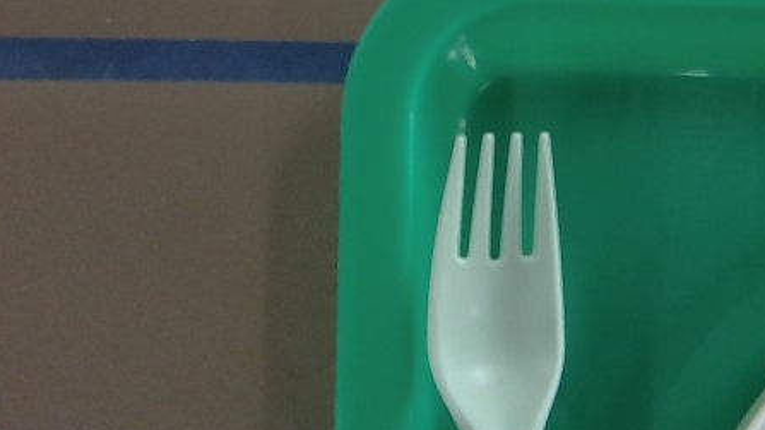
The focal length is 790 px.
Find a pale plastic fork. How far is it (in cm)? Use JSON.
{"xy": [498, 319], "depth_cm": 15.3}
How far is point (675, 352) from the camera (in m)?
0.18
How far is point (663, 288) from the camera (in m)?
0.18
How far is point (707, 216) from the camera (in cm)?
18.5
